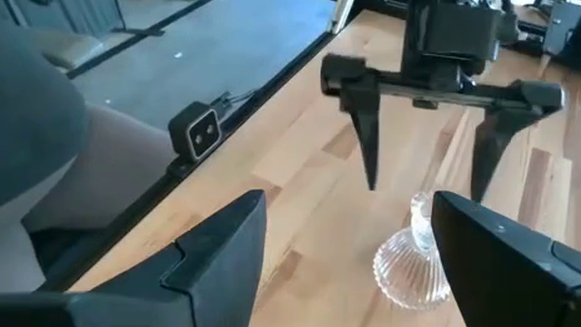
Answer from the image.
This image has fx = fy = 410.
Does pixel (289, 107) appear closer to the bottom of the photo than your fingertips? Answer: no
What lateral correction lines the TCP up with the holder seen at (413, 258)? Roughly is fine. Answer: right 7 cm
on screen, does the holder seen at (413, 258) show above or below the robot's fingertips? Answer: below
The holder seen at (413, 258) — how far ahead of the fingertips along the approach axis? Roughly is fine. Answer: ~20 cm
